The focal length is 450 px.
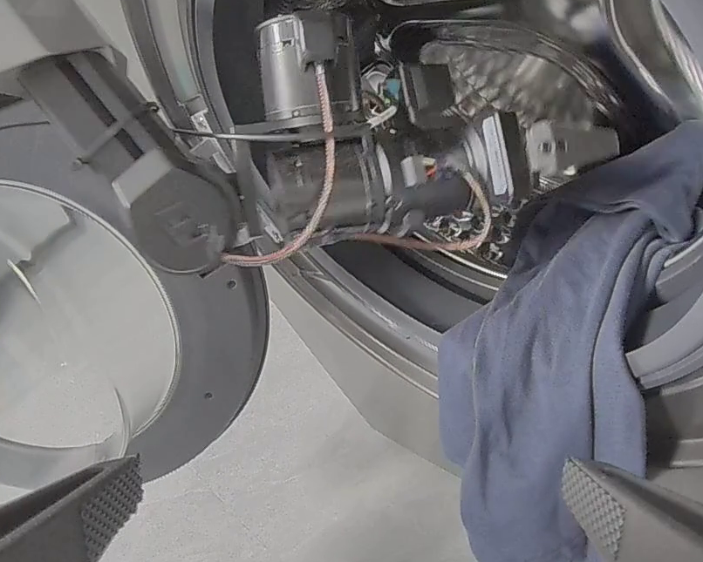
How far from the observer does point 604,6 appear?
0.320m

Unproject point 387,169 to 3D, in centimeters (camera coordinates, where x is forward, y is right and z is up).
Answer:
(21.1, 1.7, 5.3)

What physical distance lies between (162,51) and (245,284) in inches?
7.88

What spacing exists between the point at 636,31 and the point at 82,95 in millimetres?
417

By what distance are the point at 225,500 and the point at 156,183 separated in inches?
26.66

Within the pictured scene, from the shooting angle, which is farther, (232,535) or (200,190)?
(232,535)

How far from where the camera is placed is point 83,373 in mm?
386

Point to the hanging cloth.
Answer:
[551, 351]

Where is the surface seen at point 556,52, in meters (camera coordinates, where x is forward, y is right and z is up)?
(0.383, 0.200, 0.217)

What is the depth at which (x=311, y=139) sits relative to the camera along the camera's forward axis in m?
0.201

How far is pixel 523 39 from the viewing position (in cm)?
39.9

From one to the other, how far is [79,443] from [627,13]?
26.74 inches

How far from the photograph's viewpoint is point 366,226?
22.0cm

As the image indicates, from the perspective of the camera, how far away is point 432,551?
0.515 m

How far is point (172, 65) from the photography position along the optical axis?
11.69 inches

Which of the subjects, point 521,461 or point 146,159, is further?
point 521,461

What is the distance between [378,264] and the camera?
366 mm

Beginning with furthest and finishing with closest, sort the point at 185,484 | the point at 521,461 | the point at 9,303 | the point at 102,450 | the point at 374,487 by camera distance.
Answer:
the point at 185,484, the point at 374,487, the point at 102,450, the point at 9,303, the point at 521,461
